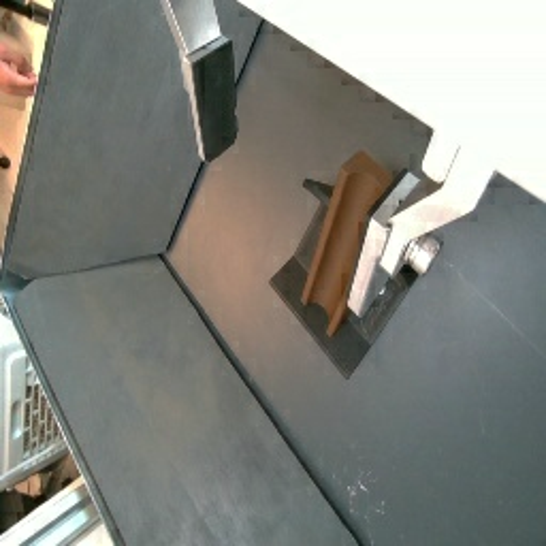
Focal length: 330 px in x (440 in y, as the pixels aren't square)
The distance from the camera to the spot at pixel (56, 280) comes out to 51.0 cm.
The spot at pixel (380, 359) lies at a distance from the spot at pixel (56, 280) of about 47.7 cm.
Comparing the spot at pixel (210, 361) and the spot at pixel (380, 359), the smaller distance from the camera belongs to the spot at pixel (380, 359).
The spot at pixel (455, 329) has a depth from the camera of 32.7 cm.
